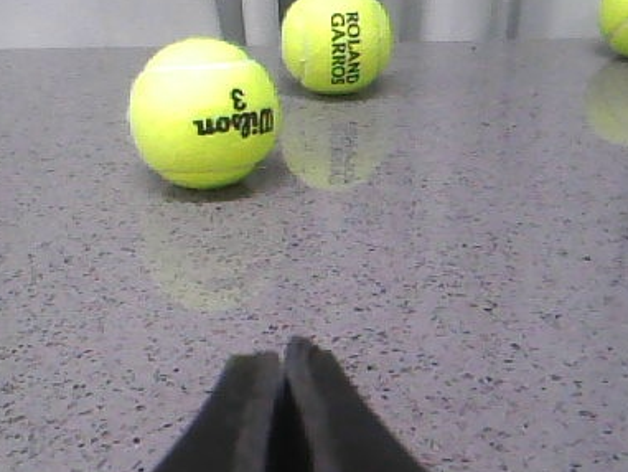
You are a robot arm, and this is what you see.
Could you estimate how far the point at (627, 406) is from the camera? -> 9.5 inches
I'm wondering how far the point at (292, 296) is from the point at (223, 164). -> 3.4 inches
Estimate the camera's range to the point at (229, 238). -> 13.2 inches
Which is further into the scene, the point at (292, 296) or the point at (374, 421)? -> The point at (292, 296)
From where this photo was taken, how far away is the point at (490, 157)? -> 16.4 inches
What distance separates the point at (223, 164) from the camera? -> 13.9 inches
